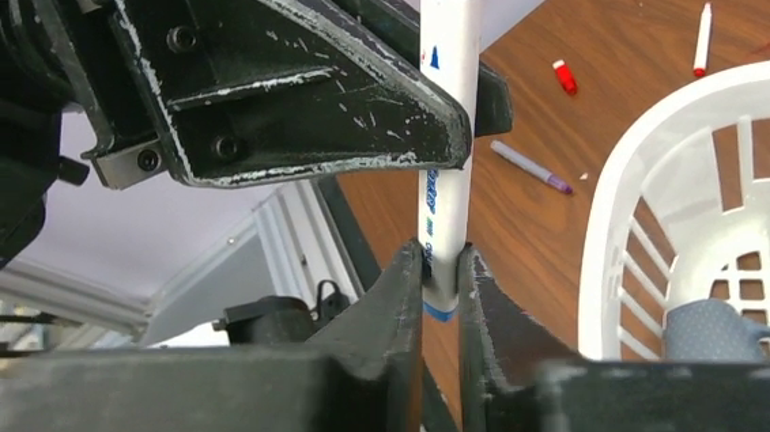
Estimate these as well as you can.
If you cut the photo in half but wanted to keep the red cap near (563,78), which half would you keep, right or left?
right

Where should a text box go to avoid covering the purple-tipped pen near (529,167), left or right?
left

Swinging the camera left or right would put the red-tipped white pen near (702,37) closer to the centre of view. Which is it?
right

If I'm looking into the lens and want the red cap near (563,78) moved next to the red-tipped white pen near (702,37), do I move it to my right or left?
left

